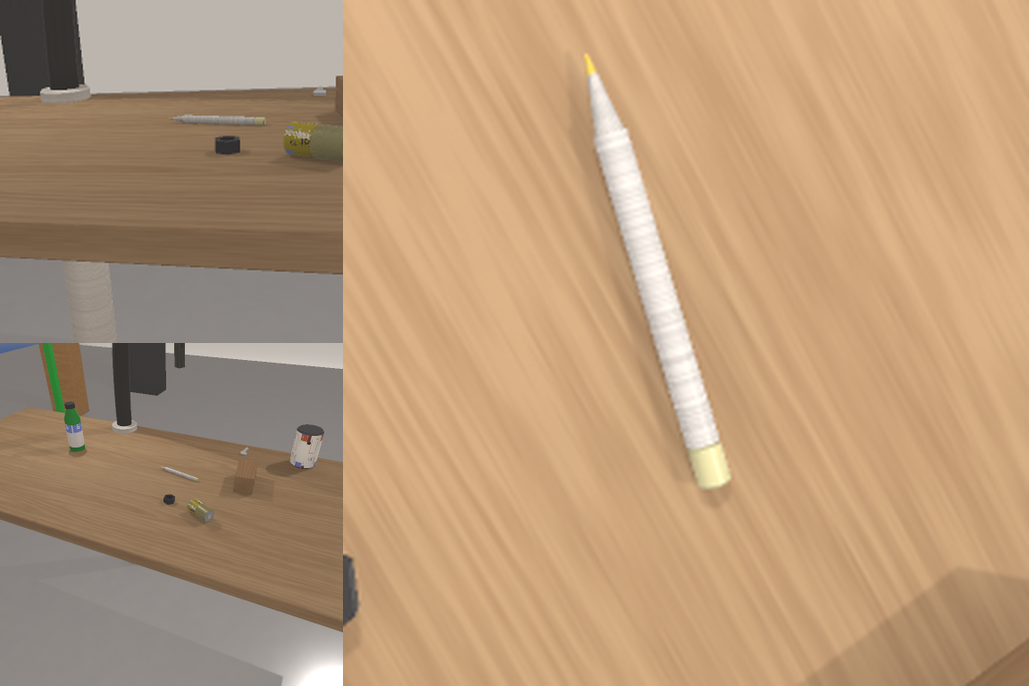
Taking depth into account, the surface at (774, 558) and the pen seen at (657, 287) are 93 millimetres apart.
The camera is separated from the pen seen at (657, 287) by 410 millimetres.
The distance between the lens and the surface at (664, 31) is 413 millimetres.
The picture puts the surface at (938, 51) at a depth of 426 millimetres.
